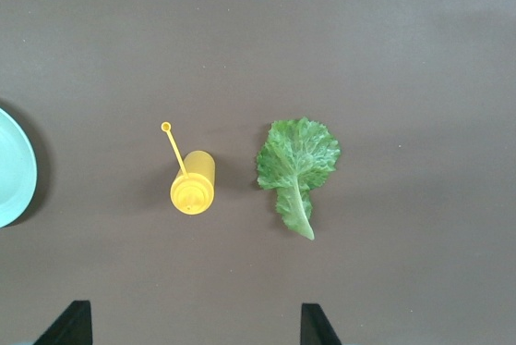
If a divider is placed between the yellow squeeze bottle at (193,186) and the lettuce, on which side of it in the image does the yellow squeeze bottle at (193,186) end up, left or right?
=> left
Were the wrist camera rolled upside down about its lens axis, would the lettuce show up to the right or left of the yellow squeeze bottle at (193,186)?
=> left
